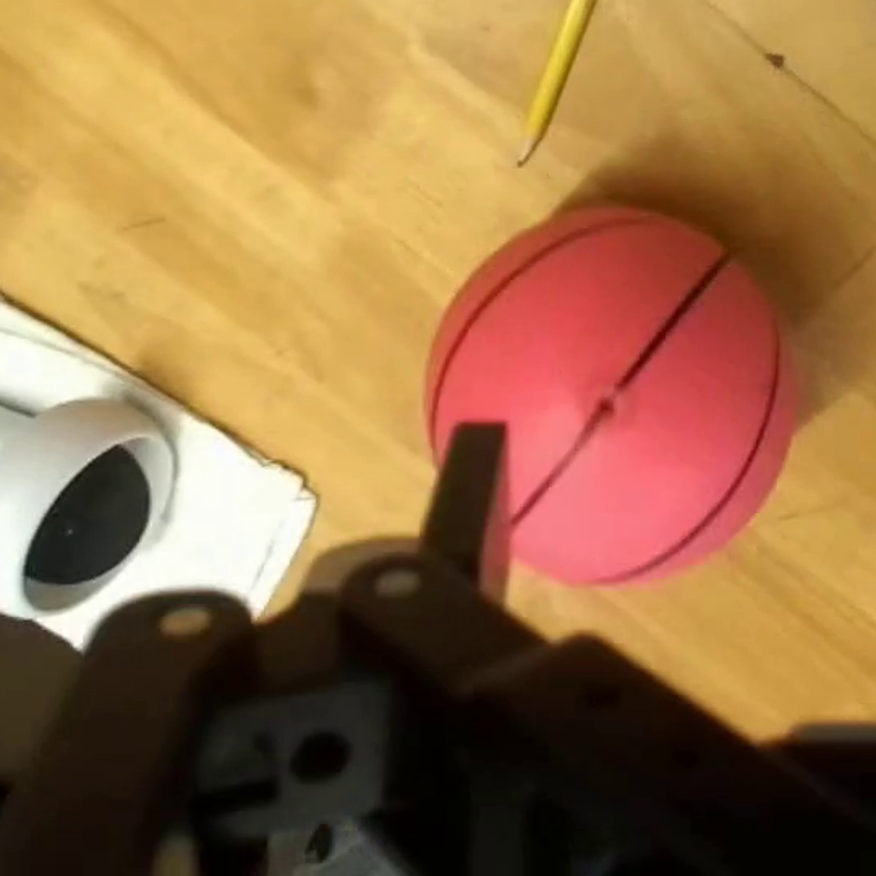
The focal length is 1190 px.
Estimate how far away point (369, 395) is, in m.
0.493
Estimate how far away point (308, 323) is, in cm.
48.4
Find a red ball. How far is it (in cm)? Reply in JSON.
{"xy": [611, 327], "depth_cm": 31.9}
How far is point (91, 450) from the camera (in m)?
0.469
